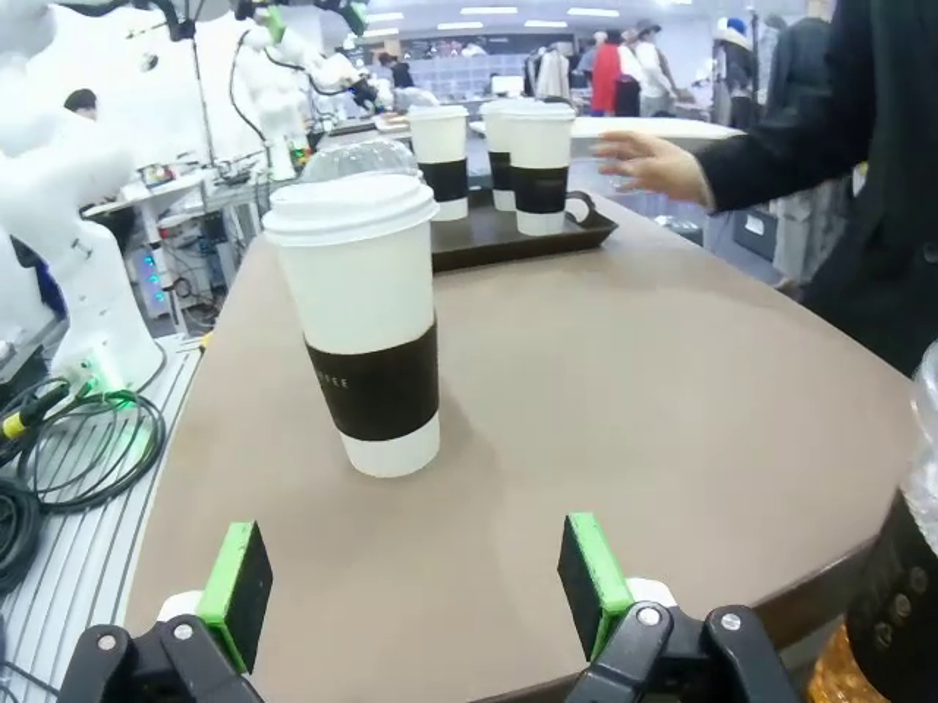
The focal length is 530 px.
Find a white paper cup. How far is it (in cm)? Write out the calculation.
Location: (364, 341)
Edge pixels: (303, 336), (433, 290)
Size in pixels = sqrt((433 - 303)**2 + (336 - 290)**2) = 138 px
Physical size ~ 7.2 cm
Depth = focal length * physical size / size in pixels = 530 * 7.2 / 138 = 27.7 cm
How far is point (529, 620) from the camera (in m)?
0.223
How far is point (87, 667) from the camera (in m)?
0.069
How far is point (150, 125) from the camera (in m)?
1.929
